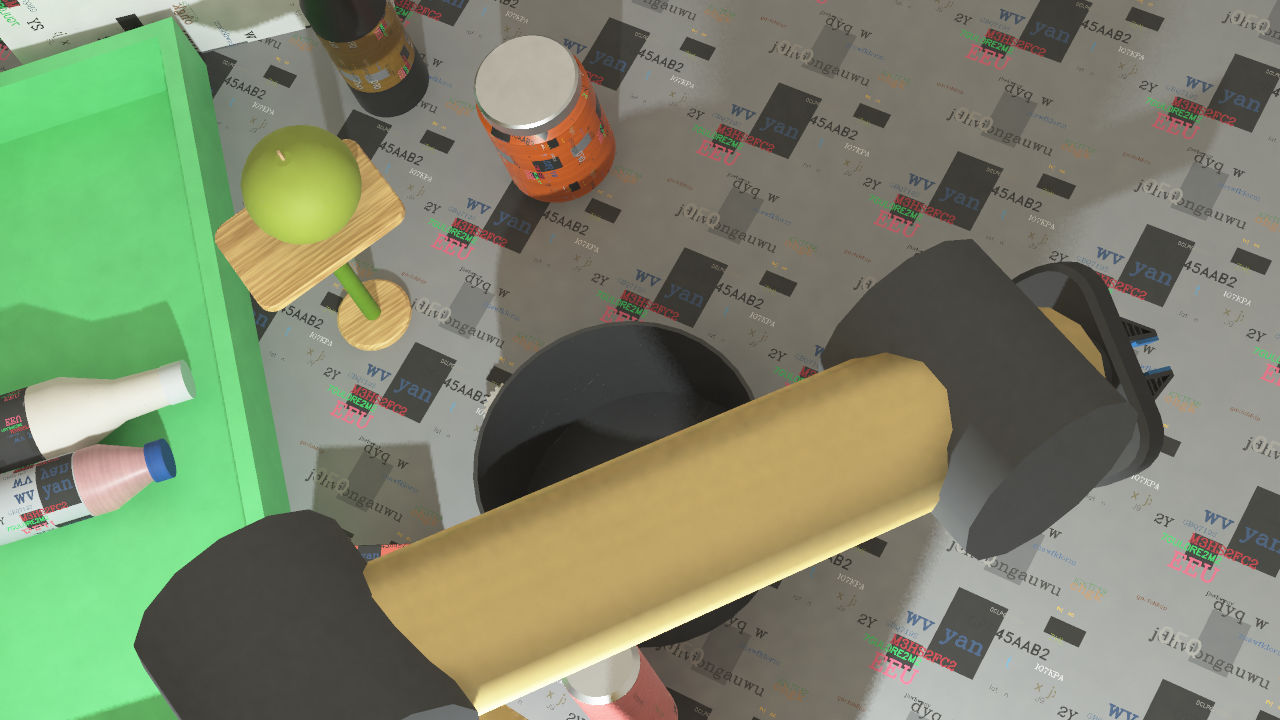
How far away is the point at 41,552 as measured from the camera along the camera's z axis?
1949mm

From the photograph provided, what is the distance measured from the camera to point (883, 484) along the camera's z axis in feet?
3.947

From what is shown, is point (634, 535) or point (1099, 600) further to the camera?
point (1099, 600)

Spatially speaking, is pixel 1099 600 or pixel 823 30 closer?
pixel 1099 600

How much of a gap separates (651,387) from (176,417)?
14.37 inches

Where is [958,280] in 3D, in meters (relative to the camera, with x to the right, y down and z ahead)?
(0.150, -0.038, 1.242)

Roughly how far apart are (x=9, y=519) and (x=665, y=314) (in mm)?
500

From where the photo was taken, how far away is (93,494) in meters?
1.911

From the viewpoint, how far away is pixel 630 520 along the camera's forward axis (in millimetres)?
1156

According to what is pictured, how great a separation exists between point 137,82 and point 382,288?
0.918ft

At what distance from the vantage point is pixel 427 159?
2019 mm

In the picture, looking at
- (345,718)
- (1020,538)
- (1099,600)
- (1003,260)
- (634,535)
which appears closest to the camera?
(345,718)

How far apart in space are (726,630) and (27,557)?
1.743 ft

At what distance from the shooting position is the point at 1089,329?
136.2 centimetres

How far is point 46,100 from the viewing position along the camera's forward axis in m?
2.066

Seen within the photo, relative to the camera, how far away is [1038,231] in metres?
1.889

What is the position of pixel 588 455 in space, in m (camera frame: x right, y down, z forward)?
(-0.037, 0.068, 1.888)

